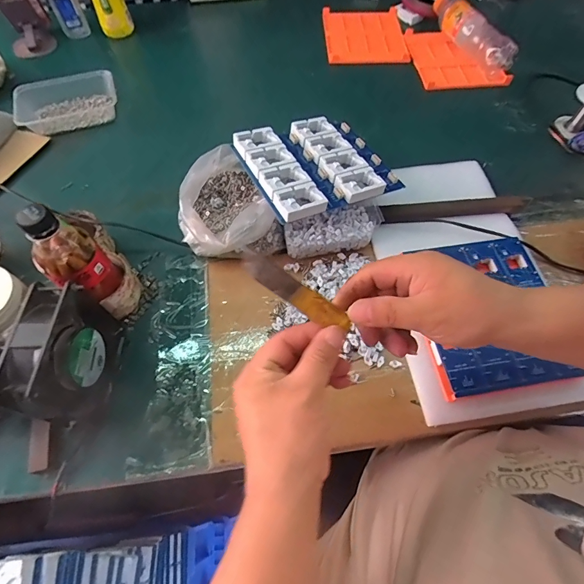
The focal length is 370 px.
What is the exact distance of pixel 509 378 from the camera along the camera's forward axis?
396 millimetres

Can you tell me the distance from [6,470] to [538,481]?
507mm

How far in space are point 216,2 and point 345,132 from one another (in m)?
0.591

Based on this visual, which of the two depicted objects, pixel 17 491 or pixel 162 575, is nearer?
pixel 17 491

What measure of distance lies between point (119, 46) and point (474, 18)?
727 mm

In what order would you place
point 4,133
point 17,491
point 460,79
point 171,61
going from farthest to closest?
point 171,61 → point 460,79 → point 4,133 → point 17,491

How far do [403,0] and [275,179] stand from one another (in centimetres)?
68.8

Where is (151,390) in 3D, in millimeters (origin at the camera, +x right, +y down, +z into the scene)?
(-163, 115, 429)

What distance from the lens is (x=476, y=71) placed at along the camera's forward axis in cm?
70.0

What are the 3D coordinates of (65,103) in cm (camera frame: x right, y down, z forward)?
(-40.5, -33.8, 66.9)

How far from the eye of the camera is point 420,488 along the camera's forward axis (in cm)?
34.8

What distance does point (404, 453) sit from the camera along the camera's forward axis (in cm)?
40.3

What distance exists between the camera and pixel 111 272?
16.65 inches

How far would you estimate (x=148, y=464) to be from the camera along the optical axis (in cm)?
38.7

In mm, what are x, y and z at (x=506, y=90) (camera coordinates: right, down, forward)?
(408, -383, 694)

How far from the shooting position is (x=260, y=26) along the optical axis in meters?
0.842

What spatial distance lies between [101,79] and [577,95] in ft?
2.647

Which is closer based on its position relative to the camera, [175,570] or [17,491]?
[17,491]

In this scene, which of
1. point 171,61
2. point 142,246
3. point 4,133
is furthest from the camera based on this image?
point 171,61

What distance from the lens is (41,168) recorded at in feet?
1.999

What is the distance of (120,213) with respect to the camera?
581 mm

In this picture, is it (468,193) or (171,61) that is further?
(171,61)

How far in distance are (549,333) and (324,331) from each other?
0.166 metres
